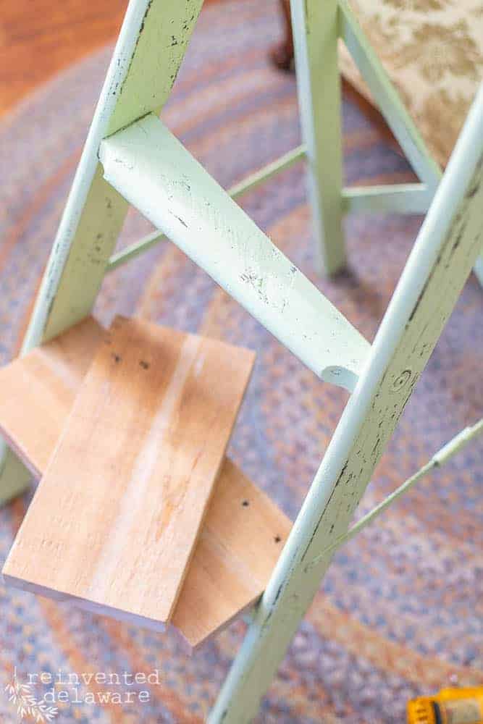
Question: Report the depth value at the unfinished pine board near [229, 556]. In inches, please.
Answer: 46.3 inches

